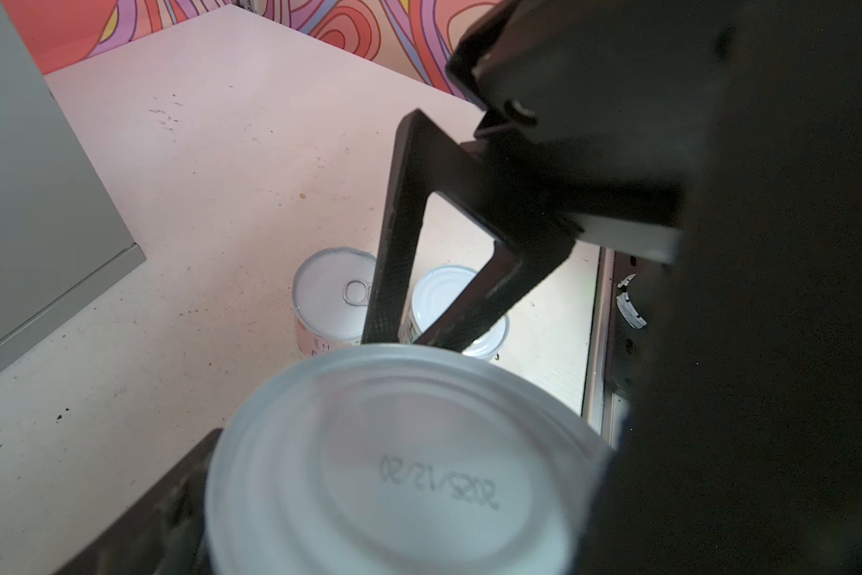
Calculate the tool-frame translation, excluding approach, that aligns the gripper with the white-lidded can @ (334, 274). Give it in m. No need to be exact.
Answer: You'd move 0.04 m left and 0.06 m down.
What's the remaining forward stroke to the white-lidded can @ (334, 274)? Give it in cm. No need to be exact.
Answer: Around 18 cm to go.
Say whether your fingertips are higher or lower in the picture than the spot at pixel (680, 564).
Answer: In the picture, the fingertips appear higher than the spot at pixel (680, 564).
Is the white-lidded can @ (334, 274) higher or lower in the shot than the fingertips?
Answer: The white-lidded can @ (334, 274) is higher in the shot.
